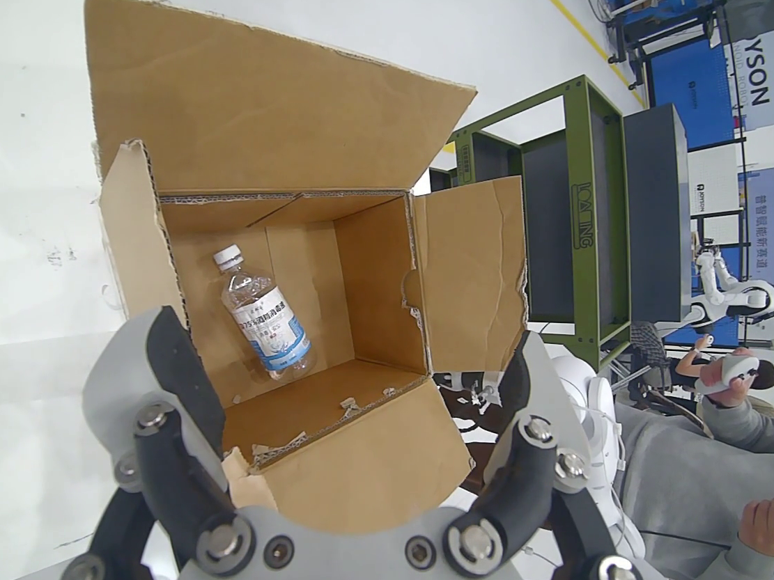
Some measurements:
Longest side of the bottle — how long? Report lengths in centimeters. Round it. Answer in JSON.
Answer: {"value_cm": 14}
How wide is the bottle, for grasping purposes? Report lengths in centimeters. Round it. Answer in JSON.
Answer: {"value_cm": 6}
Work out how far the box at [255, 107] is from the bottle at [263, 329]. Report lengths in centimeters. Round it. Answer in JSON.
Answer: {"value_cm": 20}
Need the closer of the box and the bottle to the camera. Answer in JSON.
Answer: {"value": "box"}
